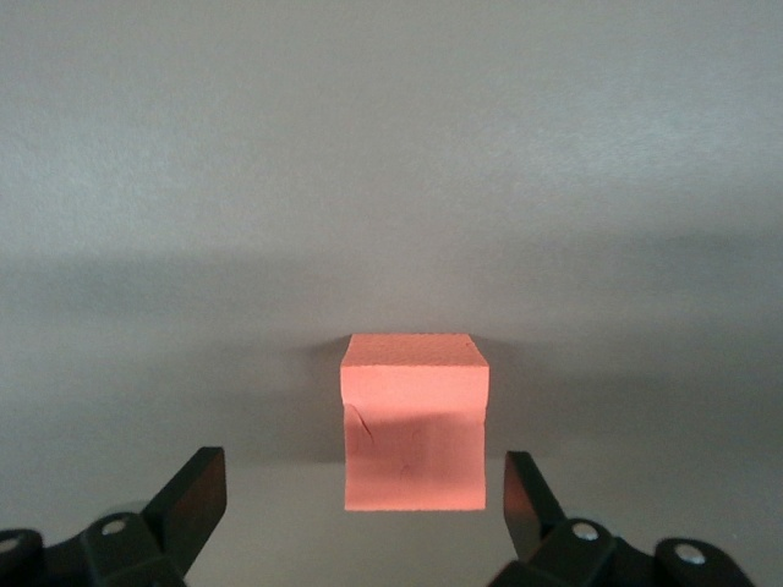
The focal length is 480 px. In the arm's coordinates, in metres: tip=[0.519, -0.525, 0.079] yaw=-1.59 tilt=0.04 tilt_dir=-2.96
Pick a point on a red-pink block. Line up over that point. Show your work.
Red-pink block: at (414, 388)
Where the gripper would land: (368, 446)
Error right in the image ≈ 0.018 m
Error up in the image ≈ 0.023 m
Image right, in the arm's axes = (cos(yaw), sin(yaw)) = (cos(-1.59), sin(-1.59)) = (-0.019, -1.000)
Image up, in the arm's axes = (-sin(yaw), cos(yaw)) = (1.000, -0.019)
Move = error right × image right + error up × image up = 0.018 × (-0.019, -1.000) + 0.023 × (1.000, -0.019) = (0.023, -0.018) m
New position = tip + move = (0.519, -0.525) + (0.023, -0.018) = (0.542, -0.543) m
Distance to move = √(0.023² + (-0.018)²) = 0.029 m
Lined up already (within 0.02 m)? 0.029 ≥ 0.02, so no
